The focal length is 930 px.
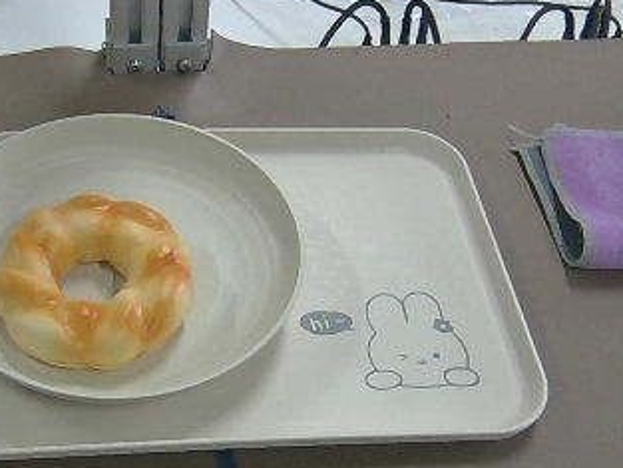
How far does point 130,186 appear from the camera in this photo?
0.538m

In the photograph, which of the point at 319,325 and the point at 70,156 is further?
the point at 70,156

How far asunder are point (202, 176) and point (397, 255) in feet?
0.399

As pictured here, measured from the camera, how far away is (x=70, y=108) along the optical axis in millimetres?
589

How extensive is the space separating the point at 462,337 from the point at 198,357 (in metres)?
0.145

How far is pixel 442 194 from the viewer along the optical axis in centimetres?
58.3

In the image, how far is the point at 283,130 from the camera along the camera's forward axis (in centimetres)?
59.0

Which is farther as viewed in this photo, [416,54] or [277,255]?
[416,54]

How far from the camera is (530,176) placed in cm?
60.7

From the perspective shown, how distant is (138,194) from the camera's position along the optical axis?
53.5 cm

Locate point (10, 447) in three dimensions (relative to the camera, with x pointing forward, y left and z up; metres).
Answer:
(0.414, 0.140, -0.099)

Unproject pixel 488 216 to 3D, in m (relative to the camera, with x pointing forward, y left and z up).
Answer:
(0.579, -0.105, 0.010)

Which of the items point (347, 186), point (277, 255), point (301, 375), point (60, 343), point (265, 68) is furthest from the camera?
point (265, 68)

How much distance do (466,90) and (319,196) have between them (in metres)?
0.156

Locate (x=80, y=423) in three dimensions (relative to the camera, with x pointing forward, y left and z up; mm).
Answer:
(428, 110, -90)

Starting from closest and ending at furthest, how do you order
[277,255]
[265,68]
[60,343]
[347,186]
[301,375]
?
[60,343]
[301,375]
[277,255]
[347,186]
[265,68]

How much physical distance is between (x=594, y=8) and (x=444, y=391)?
450mm

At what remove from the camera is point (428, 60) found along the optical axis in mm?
679

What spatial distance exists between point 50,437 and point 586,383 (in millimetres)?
278

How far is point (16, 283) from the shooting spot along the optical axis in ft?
1.458

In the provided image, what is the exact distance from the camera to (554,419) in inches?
18.94

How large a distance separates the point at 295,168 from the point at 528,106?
0.179 meters

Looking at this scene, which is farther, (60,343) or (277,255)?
(277,255)
